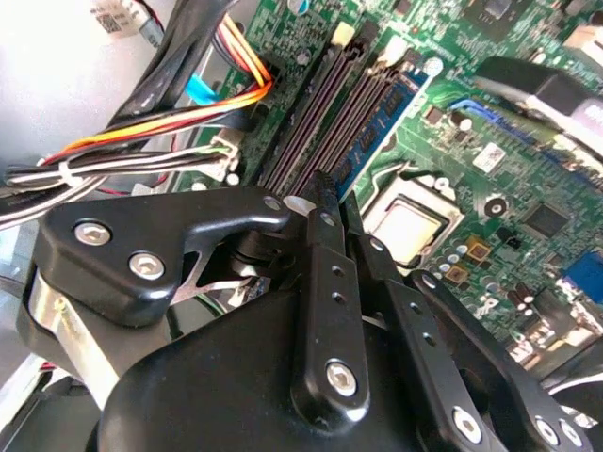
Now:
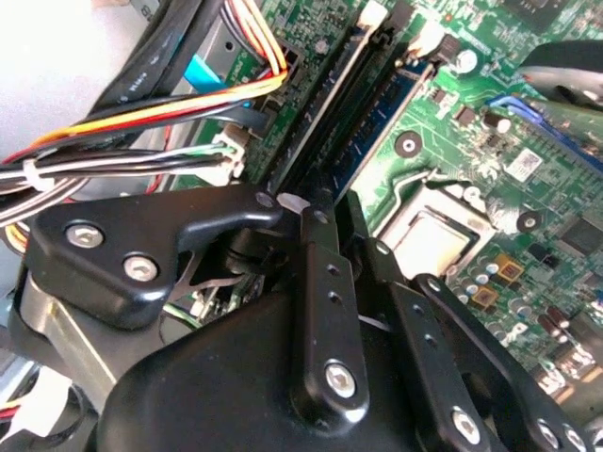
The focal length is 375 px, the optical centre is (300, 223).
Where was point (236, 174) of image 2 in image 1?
[231, 168]
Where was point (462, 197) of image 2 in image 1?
[433, 186]
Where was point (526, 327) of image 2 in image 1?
[497, 301]
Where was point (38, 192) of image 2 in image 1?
[69, 187]
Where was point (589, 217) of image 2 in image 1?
[550, 204]
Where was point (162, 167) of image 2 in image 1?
[169, 165]
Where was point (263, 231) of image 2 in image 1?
moved
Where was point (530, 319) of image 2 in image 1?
[501, 295]
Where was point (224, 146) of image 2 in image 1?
[221, 146]
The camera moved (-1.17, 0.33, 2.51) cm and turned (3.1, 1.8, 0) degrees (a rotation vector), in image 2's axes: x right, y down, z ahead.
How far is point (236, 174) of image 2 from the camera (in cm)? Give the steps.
Same point in image 1: (231, 168)
Lens distortion: small
Without the rotation = (231, 168) rotated by (-3.1, -1.8, 0) degrees = (219, 188)
Parallax in x = 219 - 236 = -17 px
Pixels from centre = 219 - 300 = -81 px
Depth = (focal length * move right - pixels from centre * move ahead) / parallax = (375 * (-1.17) - (-81) * 2.51) / (-17) = (-438.75 - (-203.31)) / (-17) = -235.44 / (-17) = 13.8 cm
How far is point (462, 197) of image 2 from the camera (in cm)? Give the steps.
Same point in image 1: (433, 186)
Lens distortion: small
Without the rotation = (433, 186) rotated by (-3.1, -1.8, 0) degrees = (419, 207)
Parallax in x = 419 - 462 = -43 px
Pixels from centre = 419 - 300 = 119 px
Depth = (focal length * move right - pixels from centre * move ahead) / parallax = (375 * (-1.17) - 119 * 2.51) / (-43) = (-438.75 - 298.69) / (-43) = -737.44 / (-43) = 17.1 cm
